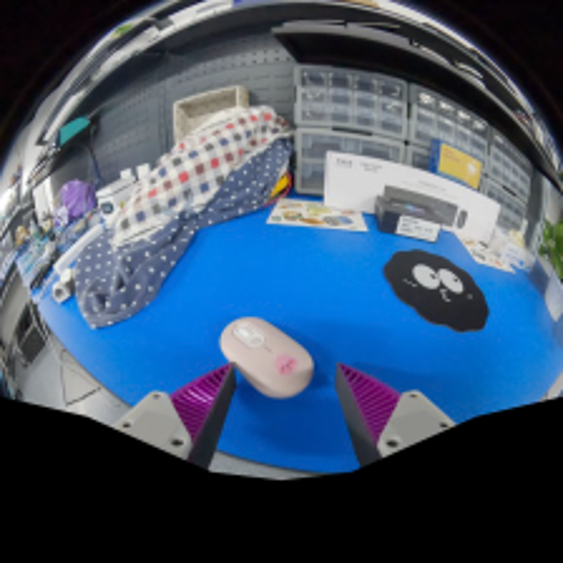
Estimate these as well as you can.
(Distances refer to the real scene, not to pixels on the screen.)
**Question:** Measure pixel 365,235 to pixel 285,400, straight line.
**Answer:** 354 millimeters

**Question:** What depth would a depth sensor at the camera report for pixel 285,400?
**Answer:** 180 millimeters

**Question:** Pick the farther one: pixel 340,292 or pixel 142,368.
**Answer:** Pixel 340,292

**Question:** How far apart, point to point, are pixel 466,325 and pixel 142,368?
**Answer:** 430 millimeters

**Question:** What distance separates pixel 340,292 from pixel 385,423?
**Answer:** 225 millimeters

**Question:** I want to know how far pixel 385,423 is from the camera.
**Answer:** 73 millimeters

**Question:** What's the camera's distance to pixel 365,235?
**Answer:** 418 millimeters

